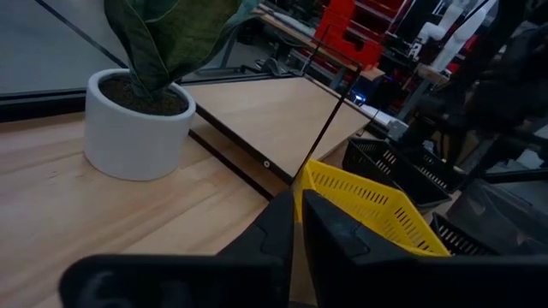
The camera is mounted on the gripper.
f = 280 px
**Question:** From where this photo was taken, how far away is the spot at pixel x=344, y=220? No need to be exact.
**Answer:** 8cm

**Question:** What is the distance between the camera and the spot at pixel x=132, y=295? No need to be exact.
**Answer:** 3cm

**Question:** Measure the straight-line distance from the spot at pixel x=45, y=115 to the spot at pixel x=132, y=75. No need to be exact.
**Answer:** 13cm

